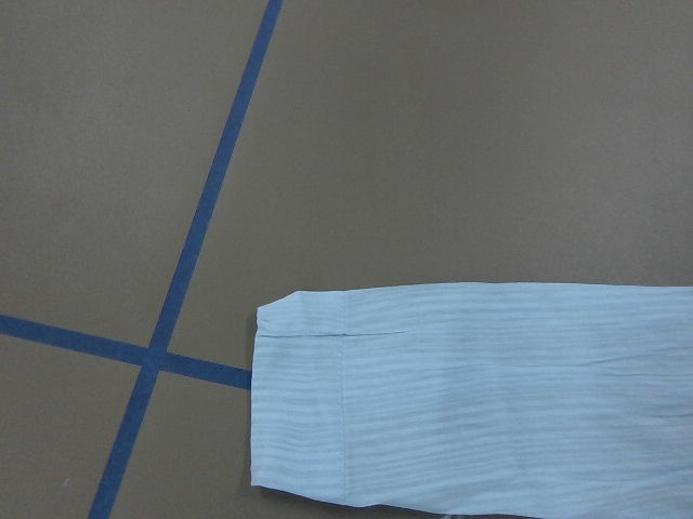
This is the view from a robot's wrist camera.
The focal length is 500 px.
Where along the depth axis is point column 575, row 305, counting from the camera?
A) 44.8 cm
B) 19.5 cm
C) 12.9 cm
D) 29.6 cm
D) 29.6 cm

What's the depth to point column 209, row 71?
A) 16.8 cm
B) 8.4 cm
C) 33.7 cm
C) 33.7 cm

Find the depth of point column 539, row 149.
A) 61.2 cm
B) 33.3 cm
B) 33.3 cm

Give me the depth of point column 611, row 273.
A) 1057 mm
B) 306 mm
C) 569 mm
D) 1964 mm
B) 306 mm

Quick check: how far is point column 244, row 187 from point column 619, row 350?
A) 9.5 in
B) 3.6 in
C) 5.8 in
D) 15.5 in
A) 9.5 in

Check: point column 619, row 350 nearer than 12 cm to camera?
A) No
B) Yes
A) No

